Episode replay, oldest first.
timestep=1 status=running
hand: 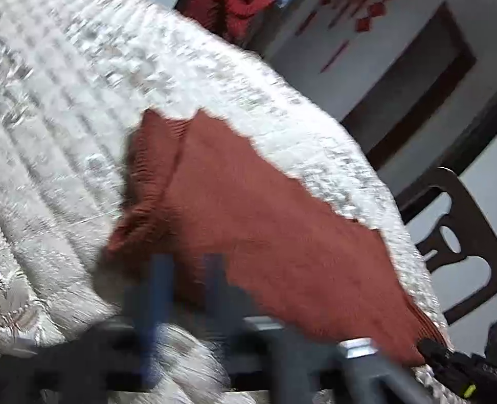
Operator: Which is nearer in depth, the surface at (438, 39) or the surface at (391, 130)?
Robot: Looking at the surface at (438, 39) and the surface at (391, 130), what sits nearer the lens is the surface at (438, 39).
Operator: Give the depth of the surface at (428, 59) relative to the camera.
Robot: The range from the camera to the surface at (428, 59) is 2.54 m.
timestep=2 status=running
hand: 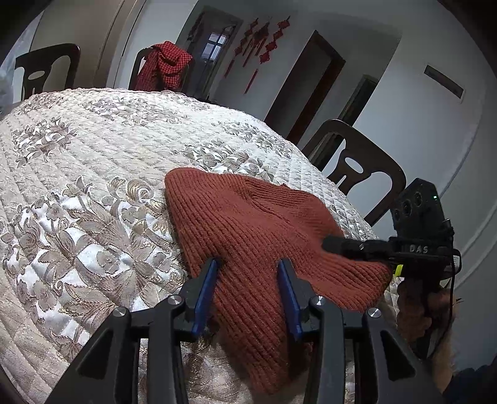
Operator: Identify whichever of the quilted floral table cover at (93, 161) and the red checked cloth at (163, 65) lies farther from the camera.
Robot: Of the quilted floral table cover at (93, 161) and the red checked cloth at (163, 65), the one farther from the camera is the red checked cloth.
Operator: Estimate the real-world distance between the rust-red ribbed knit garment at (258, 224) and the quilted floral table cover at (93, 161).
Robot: The quilted floral table cover at (93, 161) lies at a distance from the rust-red ribbed knit garment at (258, 224) of about 0.21 m.
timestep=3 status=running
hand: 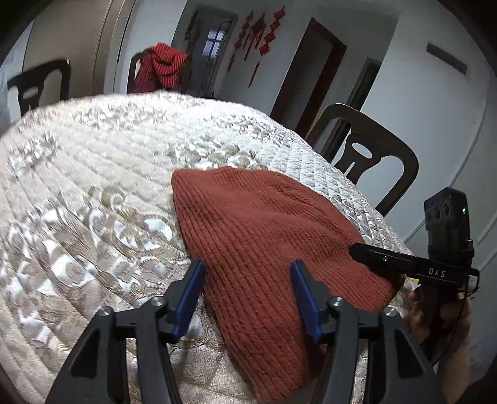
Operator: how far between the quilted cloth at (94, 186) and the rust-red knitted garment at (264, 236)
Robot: The 3D distance between the quilted cloth at (94, 186) and the rust-red knitted garment at (264, 236) comes to 0.19 m.
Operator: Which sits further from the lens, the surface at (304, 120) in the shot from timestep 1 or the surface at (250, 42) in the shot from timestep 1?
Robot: In terms of distance to the camera, between the surface at (250, 42) in the shot from timestep 1 and the surface at (304, 120) in the shot from timestep 1 the larger belongs to the surface at (250, 42) in the shot from timestep 1.
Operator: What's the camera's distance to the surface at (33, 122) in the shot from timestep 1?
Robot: The range from the camera to the surface at (33, 122) in the shot from timestep 1 is 0.17 m.
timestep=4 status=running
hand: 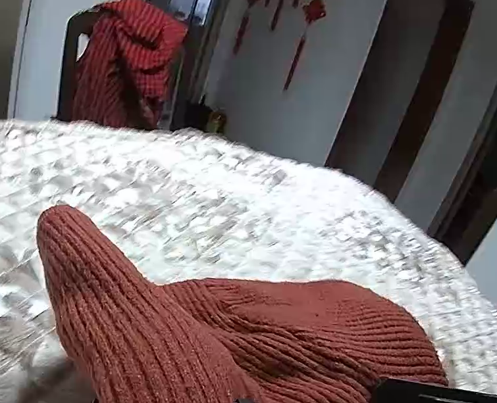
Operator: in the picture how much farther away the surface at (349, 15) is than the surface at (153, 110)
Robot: Subtracting the depth of the surface at (153, 110) from that of the surface at (349, 15) gives 1.18 m.
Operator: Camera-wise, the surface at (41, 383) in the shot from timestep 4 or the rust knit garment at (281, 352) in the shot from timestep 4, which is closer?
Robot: Depth-wise, of the surface at (41, 383) in the shot from timestep 4 and the rust knit garment at (281, 352) in the shot from timestep 4, the nearer is the rust knit garment at (281, 352) in the shot from timestep 4.
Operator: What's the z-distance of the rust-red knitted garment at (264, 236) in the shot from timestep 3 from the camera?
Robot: The camera sees the rust-red knitted garment at (264, 236) in the shot from timestep 3 at a depth of 0.13 m.
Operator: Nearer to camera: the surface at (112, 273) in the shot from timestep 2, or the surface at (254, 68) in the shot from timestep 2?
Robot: When the surface at (112, 273) in the shot from timestep 2 and the surface at (254, 68) in the shot from timestep 2 are compared by distance to the camera, the closer is the surface at (112, 273) in the shot from timestep 2.
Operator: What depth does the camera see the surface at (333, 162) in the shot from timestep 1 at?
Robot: The camera sees the surface at (333, 162) in the shot from timestep 1 at a depth of 0.55 m.
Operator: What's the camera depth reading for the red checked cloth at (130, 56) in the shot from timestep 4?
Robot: The range from the camera to the red checked cloth at (130, 56) in the shot from timestep 4 is 1.04 m.
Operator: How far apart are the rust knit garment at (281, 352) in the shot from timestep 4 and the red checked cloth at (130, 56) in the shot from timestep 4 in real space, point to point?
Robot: The actual distance between the rust knit garment at (281, 352) in the shot from timestep 4 and the red checked cloth at (130, 56) in the shot from timestep 4 is close to 1.06 m.
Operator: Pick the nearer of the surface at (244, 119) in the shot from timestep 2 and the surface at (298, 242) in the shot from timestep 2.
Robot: Between the surface at (244, 119) in the shot from timestep 2 and the surface at (298, 242) in the shot from timestep 2, the one closer to the camera is the surface at (298, 242) in the shot from timestep 2.
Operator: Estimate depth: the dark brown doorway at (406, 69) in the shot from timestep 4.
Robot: The estimated depth of the dark brown doorway at (406, 69) in the shot from timestep 4 from the camera is 2.85 m.
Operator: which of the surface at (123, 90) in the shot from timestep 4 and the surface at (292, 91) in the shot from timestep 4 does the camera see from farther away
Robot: Looking at the surface at (123, 90) in the shot from timestep 4 and the surface at (292, 91) in the shot from timestep 4, the one further back is the surface at (292, 91) in the shot from timestep 4.
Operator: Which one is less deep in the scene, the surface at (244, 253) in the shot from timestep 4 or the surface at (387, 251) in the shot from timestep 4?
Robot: In the depth comparison of the surface at (244, 253) in the shot from timestep 4 and the surface at (387, 251) in the shot from timestep 4, the closer one is the surface at (244, 253) in the shot from timestep 4.
